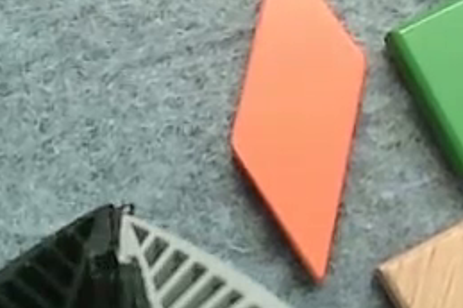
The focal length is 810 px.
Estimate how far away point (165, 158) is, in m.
0.184
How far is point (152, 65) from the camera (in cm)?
18.9
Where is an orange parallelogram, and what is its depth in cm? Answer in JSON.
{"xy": [299, 106], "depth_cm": 17.5}
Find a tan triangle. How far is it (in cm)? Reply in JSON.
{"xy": [446, 282], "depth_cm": 16.6}
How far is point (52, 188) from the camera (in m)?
0.185
